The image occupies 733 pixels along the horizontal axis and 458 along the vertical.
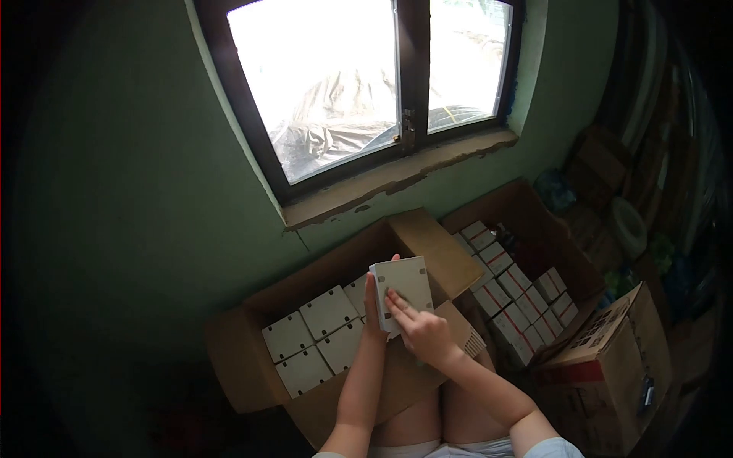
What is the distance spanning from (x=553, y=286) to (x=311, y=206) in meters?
0.957

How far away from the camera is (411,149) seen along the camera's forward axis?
2.062ft

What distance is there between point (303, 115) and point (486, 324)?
2004 millimetres

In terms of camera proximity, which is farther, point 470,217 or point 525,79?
point 470,217

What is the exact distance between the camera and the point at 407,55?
40.8cm

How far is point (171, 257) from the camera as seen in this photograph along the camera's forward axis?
1.240ft

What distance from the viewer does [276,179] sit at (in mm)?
513

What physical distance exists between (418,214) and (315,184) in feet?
0.972

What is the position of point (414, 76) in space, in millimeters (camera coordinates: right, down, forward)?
(95, -363, 454)

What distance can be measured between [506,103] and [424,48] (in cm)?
41.6

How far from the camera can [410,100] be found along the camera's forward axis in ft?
1.653

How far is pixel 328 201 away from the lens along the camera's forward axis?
0.550m

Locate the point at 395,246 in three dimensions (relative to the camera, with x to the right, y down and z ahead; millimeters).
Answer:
(57, 34, 594)

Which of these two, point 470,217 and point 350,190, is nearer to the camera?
point 350,190

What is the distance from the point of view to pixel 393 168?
2.009ft

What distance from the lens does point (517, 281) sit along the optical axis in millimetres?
786

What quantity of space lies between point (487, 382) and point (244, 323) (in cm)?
55.7

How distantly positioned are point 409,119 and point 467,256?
387 mm

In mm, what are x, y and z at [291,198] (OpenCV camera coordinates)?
(-206, -87, 564)

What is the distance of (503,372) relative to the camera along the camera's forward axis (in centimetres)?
63.7
